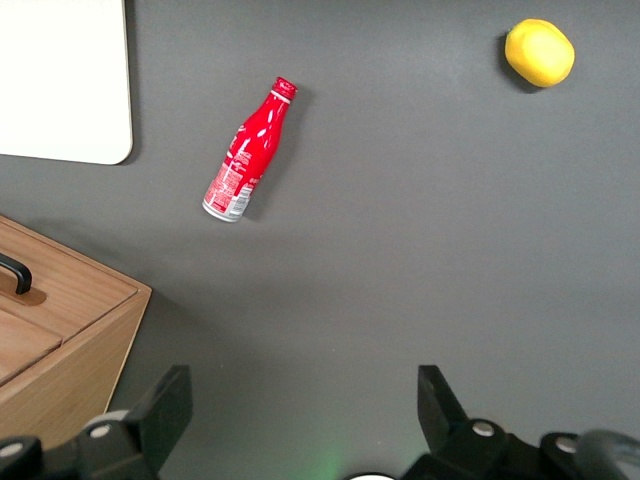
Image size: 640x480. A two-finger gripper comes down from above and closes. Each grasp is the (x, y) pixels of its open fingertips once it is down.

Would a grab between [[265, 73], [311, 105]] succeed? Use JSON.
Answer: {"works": false, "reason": "off_balance"}

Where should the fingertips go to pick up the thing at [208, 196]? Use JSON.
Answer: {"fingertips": [[230, 136], [278, 165]]}

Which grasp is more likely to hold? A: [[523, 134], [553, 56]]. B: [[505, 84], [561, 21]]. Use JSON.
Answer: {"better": "B", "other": "finger_hits_object"}

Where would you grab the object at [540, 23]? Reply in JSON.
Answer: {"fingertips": [[509, 81], [558, 27]]}

